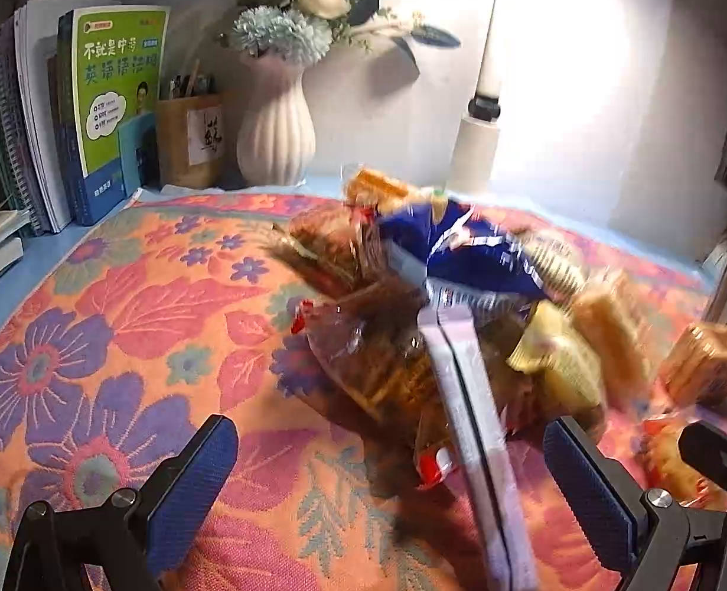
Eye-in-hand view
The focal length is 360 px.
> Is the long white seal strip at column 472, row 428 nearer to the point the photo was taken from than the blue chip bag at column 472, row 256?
Yes.
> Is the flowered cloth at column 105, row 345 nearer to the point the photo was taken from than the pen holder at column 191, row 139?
Yes.
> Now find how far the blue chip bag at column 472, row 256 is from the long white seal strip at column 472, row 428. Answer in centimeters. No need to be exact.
8
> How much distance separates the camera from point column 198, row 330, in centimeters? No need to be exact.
21
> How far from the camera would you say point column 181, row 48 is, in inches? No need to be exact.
15
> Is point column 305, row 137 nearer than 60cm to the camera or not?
Yes.
